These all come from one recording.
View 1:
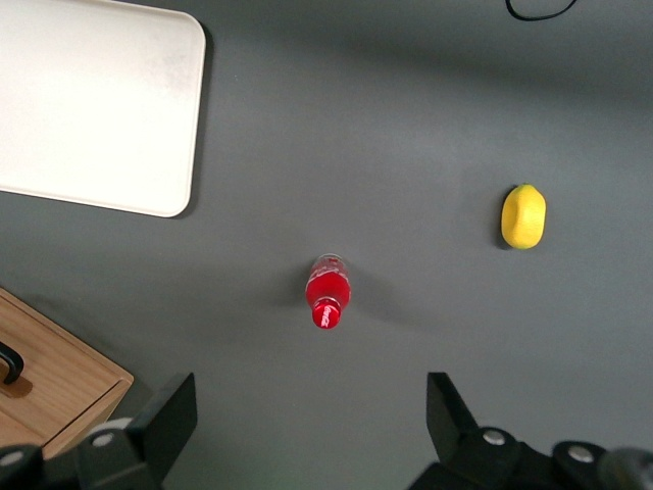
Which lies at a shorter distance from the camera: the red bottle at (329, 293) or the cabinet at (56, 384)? the red bottle
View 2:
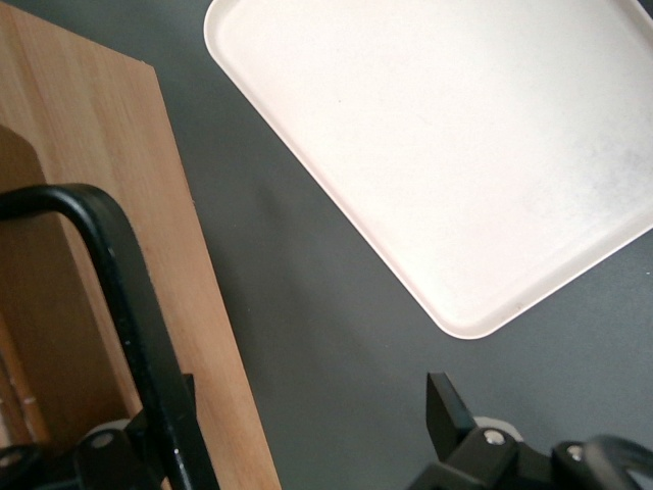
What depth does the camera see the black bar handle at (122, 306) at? approximately 10.2cm
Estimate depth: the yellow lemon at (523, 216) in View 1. approximately 50.2cm
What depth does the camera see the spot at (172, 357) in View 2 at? approximately 11.6cm
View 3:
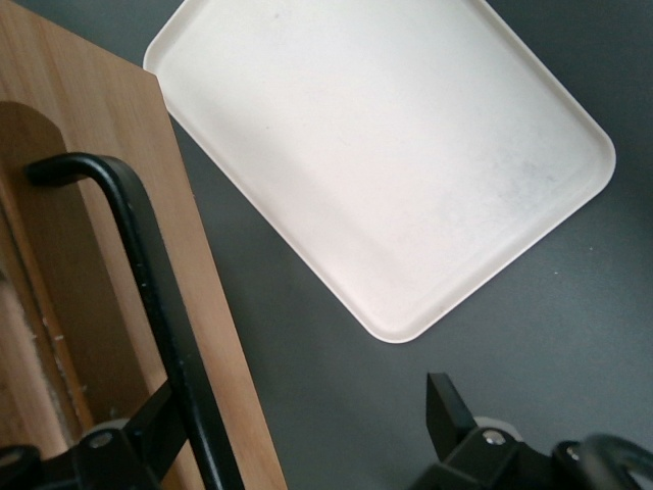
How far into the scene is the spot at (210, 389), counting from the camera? approximately 13.3cm
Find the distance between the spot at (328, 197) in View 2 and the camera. approximately 36.8cm
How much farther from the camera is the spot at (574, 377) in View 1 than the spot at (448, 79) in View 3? 24.5cm
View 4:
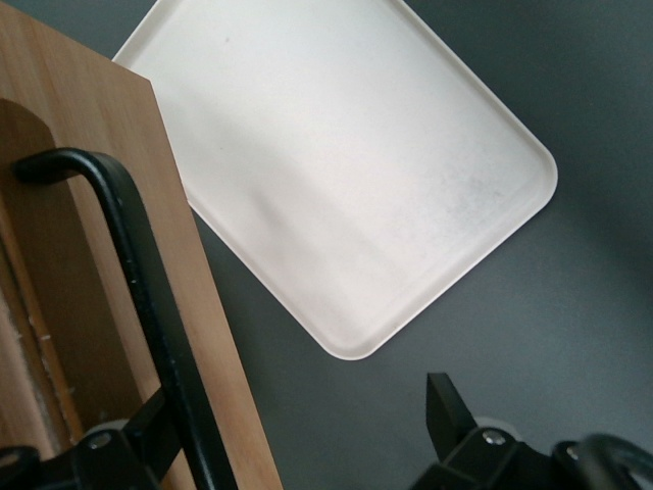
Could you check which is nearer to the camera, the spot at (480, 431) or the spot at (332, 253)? the spot at (480, 431)
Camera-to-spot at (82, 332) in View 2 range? approximately 13.4cm
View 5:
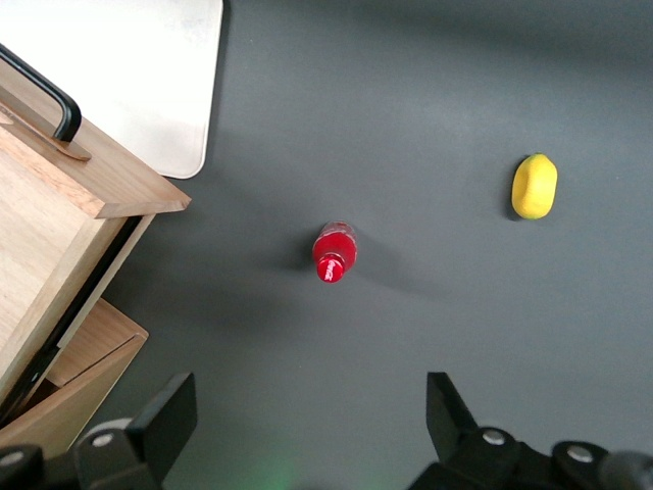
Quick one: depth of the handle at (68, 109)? approximately 30.2cm
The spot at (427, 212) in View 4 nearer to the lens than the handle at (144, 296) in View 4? no
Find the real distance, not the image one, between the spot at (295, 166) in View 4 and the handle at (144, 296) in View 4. approximately 27.5cm
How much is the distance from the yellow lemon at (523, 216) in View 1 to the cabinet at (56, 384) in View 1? approximately 63.8cm
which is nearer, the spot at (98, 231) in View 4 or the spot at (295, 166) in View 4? the spot at (98, 231) in View 4
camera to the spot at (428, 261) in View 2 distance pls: approximately 36.3cm
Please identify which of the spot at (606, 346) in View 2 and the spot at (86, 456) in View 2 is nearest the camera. the spot at (86, 456) in View 2
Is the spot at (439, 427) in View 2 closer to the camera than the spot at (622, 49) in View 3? yes
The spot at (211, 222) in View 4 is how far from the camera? approximately 39.8cm
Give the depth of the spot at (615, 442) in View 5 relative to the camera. approximately 61.7cm
